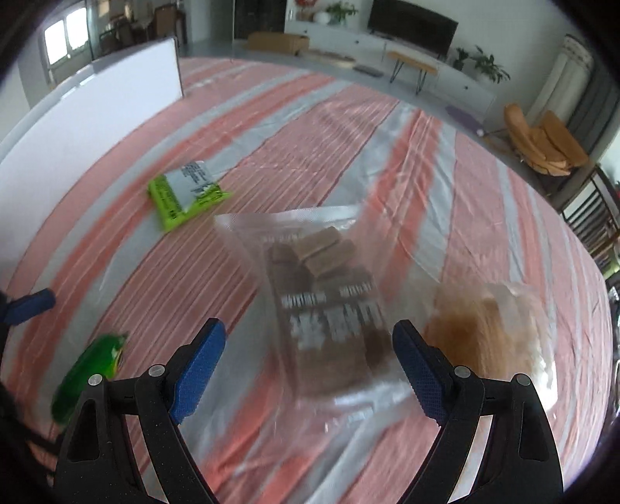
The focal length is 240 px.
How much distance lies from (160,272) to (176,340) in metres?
0.046

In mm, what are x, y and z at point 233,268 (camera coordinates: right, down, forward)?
(-46, 7, 145)

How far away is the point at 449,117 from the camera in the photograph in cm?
158.9

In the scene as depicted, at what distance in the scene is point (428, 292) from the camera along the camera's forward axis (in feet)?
0.501

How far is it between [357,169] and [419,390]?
0.184m

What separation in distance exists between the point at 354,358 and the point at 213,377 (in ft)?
0.250

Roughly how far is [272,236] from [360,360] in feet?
0.313

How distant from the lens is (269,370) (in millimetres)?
119

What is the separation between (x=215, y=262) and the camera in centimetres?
14.5

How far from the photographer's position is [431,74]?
1.644m

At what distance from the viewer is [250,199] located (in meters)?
0.172

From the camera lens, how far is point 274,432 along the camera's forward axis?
102 millimetres

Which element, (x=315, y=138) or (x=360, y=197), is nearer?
(x=360, y=197)

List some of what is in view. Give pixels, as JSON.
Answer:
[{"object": "golden-brown bread loaf", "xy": [484, 337]}]

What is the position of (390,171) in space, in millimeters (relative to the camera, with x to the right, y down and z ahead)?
(80, -82, 209)

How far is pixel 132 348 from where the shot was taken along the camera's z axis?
110mm

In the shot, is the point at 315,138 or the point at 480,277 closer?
the point at 480,277
